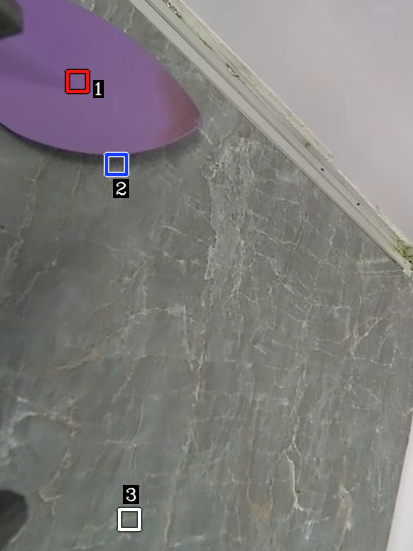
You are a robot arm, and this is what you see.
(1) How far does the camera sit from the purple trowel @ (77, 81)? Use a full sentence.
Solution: From where the picture was taken, the purple trowel @ (77, 81) is about 21.8 cm away.
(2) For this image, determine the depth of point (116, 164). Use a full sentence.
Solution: From the lens, point (116, 164) is about 23.8 cm away.
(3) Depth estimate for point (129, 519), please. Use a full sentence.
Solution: Point (129, 519) has a depth from the camera of 23.7 cm.
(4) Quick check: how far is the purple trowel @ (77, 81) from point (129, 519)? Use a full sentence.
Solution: The straight-line distance between the purple trowel @ (77, 81) and point (129, 519) is 21.4 cm.
